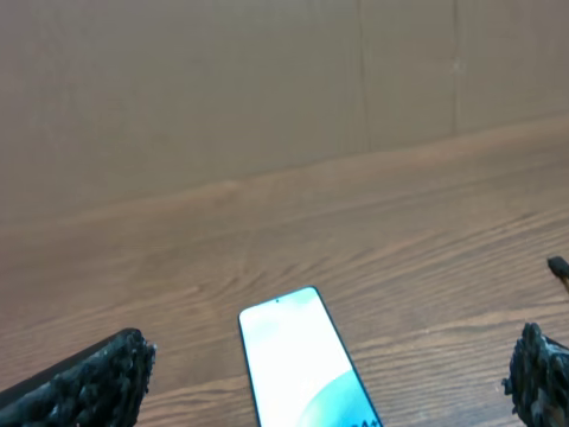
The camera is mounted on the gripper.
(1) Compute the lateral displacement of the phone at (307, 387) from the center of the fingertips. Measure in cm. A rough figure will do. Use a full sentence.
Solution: The left/right displacement of the phone at (307, 387) relative to the tool tip is 2 cm left.
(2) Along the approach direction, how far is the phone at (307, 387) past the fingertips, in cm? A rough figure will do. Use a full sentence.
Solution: The axial distance from the jaws to the phone at (307, 387) is 12 cm.
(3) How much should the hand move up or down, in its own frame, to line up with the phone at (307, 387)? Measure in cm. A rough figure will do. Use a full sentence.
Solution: The up/down offset of the phone at (307, 387) from the tool axis, in the end effector's frame, is 16 cm down.
